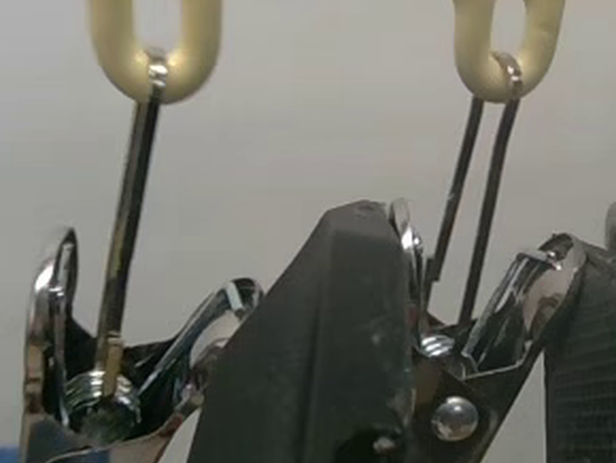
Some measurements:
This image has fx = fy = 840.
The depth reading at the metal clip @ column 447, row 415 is 100 millimetres.
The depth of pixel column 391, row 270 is 81 millimetres.
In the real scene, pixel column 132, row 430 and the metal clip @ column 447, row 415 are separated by 47 millimetres, point to point.
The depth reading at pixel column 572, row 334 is 89 millimetres.
